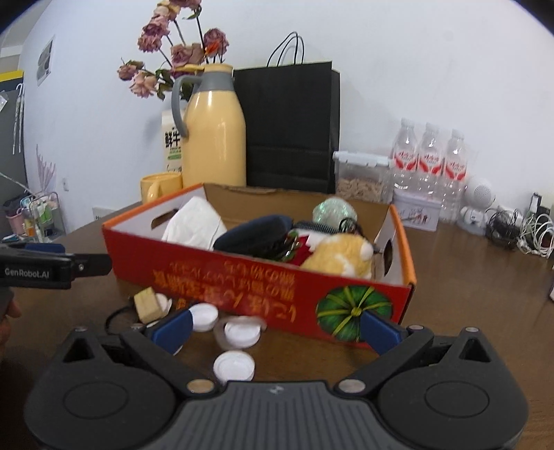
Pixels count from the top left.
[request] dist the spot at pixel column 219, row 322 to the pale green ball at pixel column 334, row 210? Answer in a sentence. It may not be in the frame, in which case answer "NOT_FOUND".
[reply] The spot at pixel column 219, row 322 and the pale green ball at pixel column 334, row 210 are 0.21 m apart.
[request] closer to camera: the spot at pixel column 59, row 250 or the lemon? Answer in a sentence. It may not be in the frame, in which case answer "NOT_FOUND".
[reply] NOT_FOUND
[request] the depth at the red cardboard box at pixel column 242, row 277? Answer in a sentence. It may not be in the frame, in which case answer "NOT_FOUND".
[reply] From the lens, the red cardboard box at pixel column 242, row 277 is about 0.20 m away.
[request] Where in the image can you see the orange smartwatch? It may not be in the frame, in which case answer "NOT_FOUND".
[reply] NOT_FOUND
